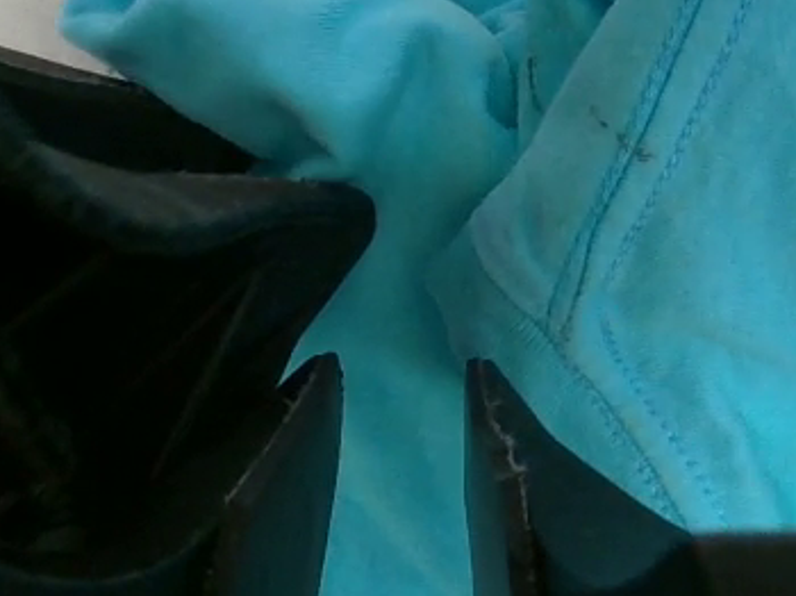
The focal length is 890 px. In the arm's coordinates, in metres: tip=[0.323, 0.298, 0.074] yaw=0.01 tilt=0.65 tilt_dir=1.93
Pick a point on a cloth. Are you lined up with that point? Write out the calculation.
Cloth: at (667, 189)
Where the gripper would land, going straight down: (429, 343)
Gap right in the image ≈ 0.040 m
Gap up in the image ≈ 0.035 m
Image right, in the arm's axes = (cos(yaw), sin(yaw)) = (cos(0.01), sin(0.01)) = (1.000, 0.010)
Image up, in the arm's axes = (-sin(yaw), cos(yaw)) = (-0.010, 1.000)
Move = gap right × image right + gap up × image up = 0.040 × (1.000, 0.010) + 0.035 × (-0.010, 1.000) = (0.040, 0.035) m
New position = tip + move = (0.323, 0.298) + (0.040, 0.035) = (0.363, 0.333) m
Length of the move = √(0.040² + 0.035²) = 0.053 m
Lined up (within 0.02 m)? 0.053 ≥ 0.02, so no
